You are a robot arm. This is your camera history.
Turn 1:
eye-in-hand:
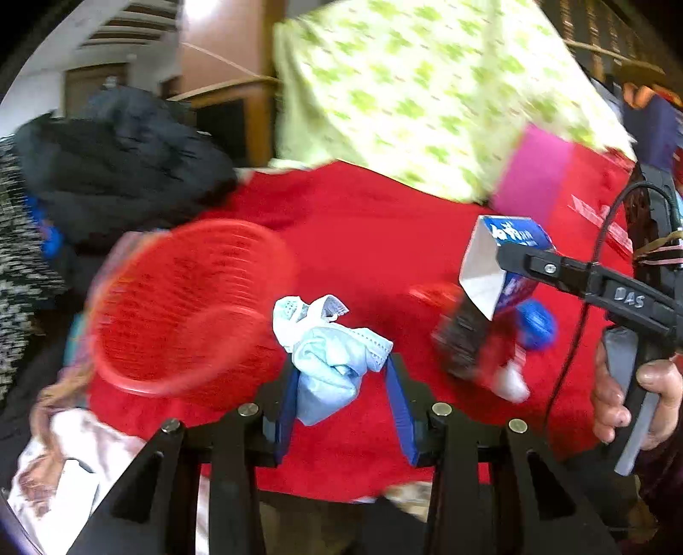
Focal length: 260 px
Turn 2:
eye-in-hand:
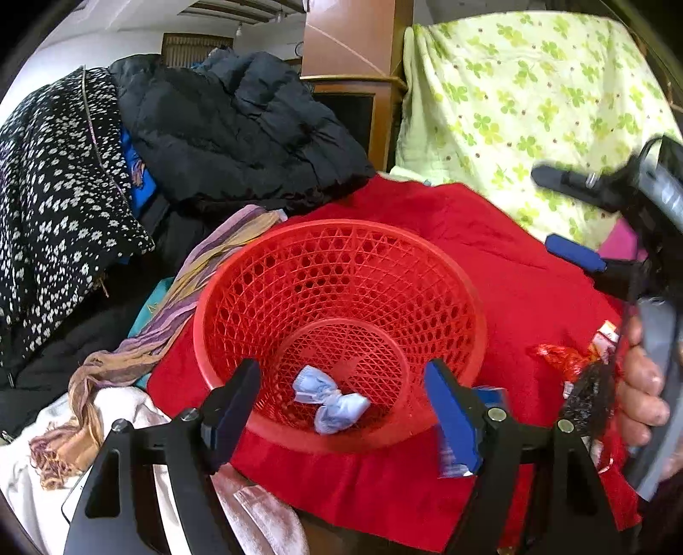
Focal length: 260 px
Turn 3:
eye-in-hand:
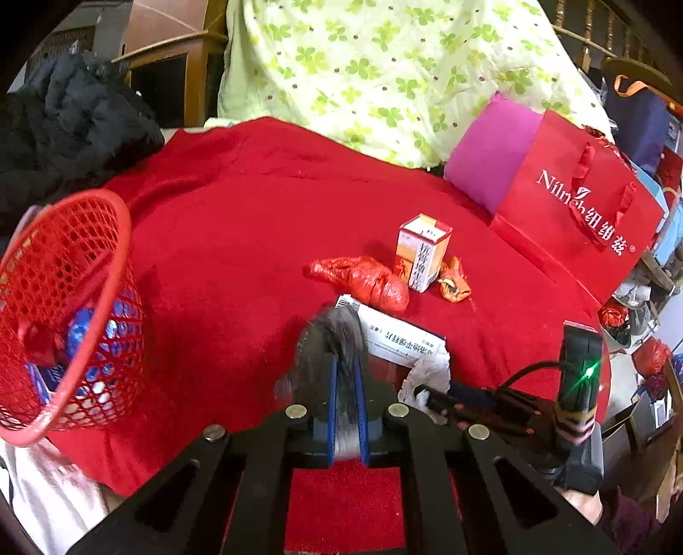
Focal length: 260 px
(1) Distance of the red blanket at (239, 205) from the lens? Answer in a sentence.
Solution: The photo places the red blanket at (239, 205) at a depth of 42 cm.
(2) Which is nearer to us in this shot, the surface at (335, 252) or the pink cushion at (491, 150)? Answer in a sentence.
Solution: Of the surface at (335, 252) and the pink cushion at (491, 150), the one in front from the camera's view is the surface at (335, 252).
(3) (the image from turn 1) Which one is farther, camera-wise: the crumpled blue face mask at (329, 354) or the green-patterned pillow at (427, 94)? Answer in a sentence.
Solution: When the crumpled blue face mask at (329, 354) and the green-patterned pillow at (427, 94) are compared by camera distance, the farther is the green-patterned pillow.
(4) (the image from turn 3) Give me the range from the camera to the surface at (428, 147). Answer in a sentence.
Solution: The surface at (428, 147) appears at a camera distance of 84 cm.
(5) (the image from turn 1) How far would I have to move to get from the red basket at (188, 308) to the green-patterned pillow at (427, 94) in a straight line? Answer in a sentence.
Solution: The estimated distance from the green-patterned pillow at (427, 94) to the red basket at (188, 308) is 115 cm.
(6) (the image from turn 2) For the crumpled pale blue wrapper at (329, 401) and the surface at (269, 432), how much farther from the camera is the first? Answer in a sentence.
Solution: Behind the surface at (269, 432), at a greater camera distance, sits the crumpled pale blue wrapper at (329, 401), by 12 cm.
